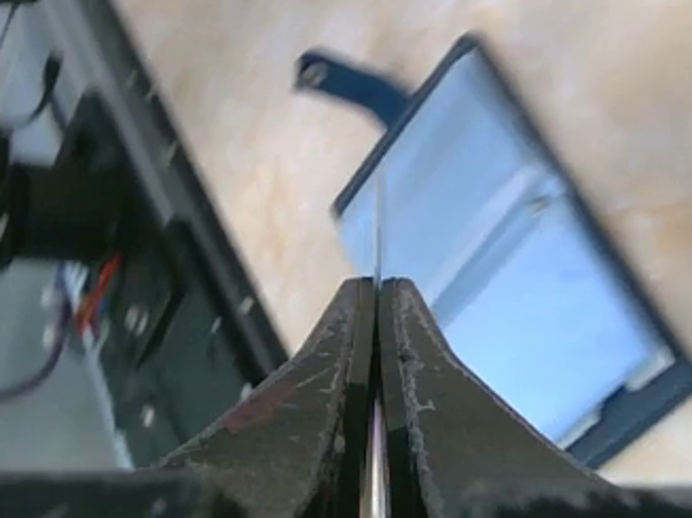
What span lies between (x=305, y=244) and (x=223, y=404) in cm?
10.2

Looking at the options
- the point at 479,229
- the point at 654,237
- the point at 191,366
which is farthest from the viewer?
the point at 191,366

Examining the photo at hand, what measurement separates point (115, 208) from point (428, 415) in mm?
492

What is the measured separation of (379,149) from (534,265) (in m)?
0.100

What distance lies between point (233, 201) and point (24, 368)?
294 millimetres

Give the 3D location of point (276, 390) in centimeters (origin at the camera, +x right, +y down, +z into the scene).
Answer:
(-0.7, 1.3, 9.8)

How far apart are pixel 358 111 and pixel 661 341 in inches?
7.15

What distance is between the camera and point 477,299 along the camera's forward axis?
0.324 meters

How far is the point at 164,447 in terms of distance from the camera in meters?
0.509

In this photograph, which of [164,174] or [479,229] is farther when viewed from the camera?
[164,174]

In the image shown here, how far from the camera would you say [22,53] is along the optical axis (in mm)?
738

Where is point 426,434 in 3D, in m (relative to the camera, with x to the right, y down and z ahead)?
(0.008, 0.016, 0.086)

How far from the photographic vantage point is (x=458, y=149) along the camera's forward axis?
33.8 centimetres

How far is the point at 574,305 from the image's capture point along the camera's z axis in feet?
0.952

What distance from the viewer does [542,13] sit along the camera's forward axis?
12.45 inches

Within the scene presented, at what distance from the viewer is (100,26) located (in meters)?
0.618

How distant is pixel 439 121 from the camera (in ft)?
1.137

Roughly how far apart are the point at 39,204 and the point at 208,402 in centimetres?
15.4

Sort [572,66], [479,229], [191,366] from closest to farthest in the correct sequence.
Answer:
[572,66] < [479,229] < [191,366]

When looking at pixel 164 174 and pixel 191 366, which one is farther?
pixel 164 174

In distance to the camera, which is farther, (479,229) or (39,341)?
(39,341)

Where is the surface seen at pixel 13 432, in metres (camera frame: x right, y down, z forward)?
(-0.242, 0.125, 0.702)

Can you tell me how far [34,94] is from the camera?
0.705 m
